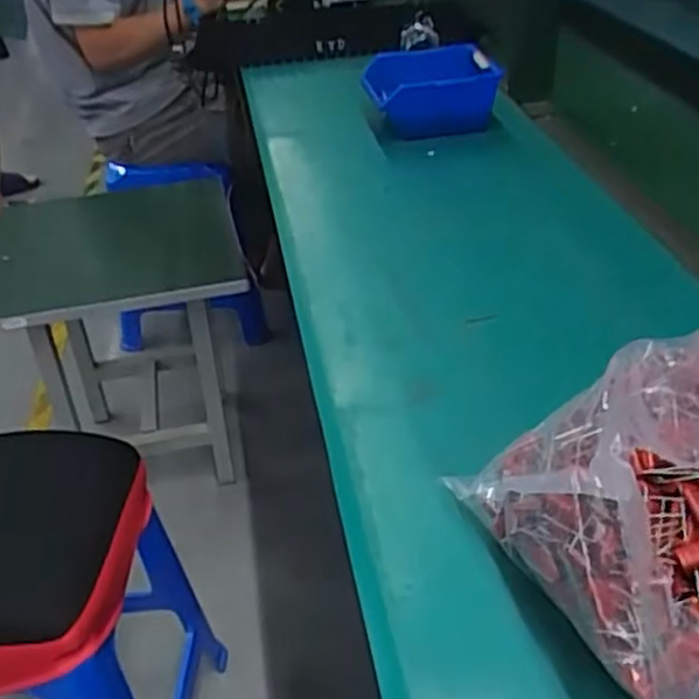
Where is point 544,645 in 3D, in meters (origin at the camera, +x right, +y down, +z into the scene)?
(0.091, 0.138, 0.377)

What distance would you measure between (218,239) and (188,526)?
52.3 centimetres

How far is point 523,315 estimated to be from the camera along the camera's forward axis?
589mm

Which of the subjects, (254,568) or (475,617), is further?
(254,568)

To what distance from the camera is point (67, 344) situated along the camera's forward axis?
1611 mm

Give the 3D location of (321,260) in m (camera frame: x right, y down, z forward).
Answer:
(-0.023, -0.073, 0.664)

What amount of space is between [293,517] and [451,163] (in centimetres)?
80.3

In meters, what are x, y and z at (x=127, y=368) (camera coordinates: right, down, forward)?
(-0.433, 0.036, 1.566)

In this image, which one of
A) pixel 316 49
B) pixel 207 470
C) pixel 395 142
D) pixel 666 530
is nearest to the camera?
pixel 666 530

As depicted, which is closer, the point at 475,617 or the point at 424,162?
the point at 475,617

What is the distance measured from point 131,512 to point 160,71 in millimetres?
947

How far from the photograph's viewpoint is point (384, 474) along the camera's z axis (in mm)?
465

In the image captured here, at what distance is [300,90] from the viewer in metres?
1.033

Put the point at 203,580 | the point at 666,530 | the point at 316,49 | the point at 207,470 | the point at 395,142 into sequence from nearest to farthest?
1. the point at 666,530
2. the point at 395,142
3. the point at 316,49
4. the point at 203,580
5. the point at 207,470

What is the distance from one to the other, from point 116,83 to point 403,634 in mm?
1356

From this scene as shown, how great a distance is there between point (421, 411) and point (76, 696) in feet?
1.637

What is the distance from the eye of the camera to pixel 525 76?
932 mm

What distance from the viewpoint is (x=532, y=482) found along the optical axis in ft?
1.205

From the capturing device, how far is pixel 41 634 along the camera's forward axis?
75.0cm

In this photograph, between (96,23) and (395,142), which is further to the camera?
(96,23)

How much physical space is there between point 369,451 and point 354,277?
20.5 centimetres

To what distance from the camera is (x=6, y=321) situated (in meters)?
1.122

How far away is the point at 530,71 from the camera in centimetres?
92.7
